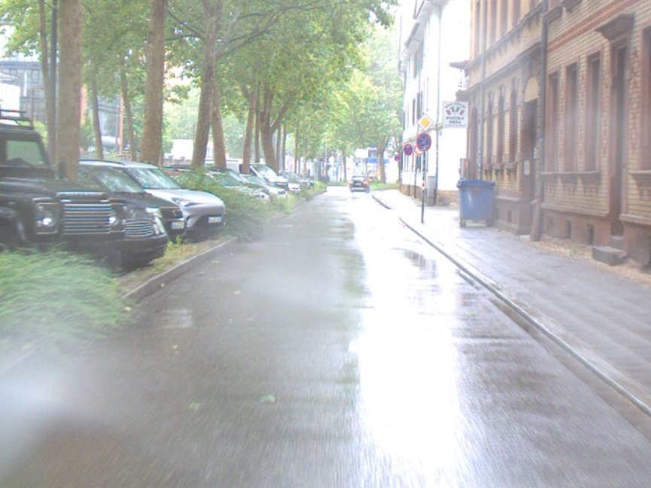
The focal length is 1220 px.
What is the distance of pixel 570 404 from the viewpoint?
8416 mm

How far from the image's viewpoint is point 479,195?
34.9m

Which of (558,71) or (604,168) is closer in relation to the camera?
(604,168)

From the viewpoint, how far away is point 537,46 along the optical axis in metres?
27.1

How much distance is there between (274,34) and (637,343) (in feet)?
121

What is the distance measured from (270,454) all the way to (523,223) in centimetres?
2349

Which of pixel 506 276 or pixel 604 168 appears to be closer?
pixel 506 276

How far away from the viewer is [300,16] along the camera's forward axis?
4886 centimetres

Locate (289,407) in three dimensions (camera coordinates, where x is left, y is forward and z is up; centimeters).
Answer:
(24, 833, -106)

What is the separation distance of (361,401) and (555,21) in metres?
19.1

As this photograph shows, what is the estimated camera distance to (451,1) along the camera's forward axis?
56815 mm

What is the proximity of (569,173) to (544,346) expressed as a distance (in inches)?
526

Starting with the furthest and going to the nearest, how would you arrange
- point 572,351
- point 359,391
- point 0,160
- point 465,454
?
point 0,160 > point 572,351 > point 359,391 > point 465,454

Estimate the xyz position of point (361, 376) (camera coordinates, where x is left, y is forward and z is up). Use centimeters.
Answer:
(-28, 952, -98)

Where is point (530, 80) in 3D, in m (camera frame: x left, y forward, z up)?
(-4.99, 29.27, 3.79)

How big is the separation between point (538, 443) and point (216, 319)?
6372 mm

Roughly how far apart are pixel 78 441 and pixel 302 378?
7.52 ft

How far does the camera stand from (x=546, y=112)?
27.1 metres

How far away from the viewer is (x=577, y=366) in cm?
1012

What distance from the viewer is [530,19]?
29.2 metres

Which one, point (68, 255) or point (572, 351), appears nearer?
point (572, 351)

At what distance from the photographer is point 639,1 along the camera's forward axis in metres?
18.7

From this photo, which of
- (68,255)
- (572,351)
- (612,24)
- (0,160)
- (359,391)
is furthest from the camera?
(612,24)
